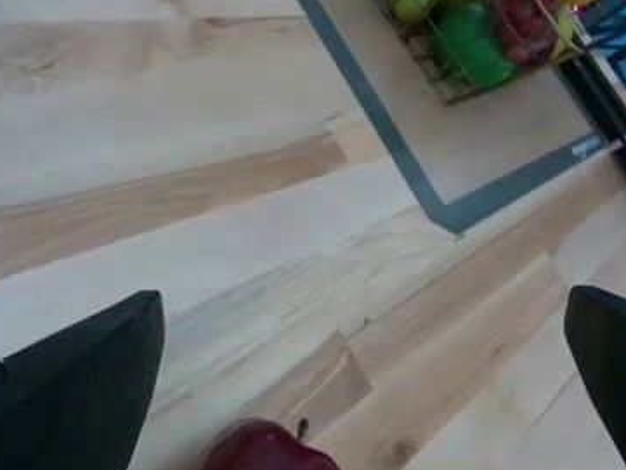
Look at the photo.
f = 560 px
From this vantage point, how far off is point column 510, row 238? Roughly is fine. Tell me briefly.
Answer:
Roughly 487 millimetres.
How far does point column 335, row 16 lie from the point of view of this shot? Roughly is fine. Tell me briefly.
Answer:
It's roughly 474 millimetres from the lens.
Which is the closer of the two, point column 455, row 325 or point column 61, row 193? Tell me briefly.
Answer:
Pretty sure it's point column 61, row 193.
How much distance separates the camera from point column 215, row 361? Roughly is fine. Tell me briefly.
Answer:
About 282 millimetres from the camera.
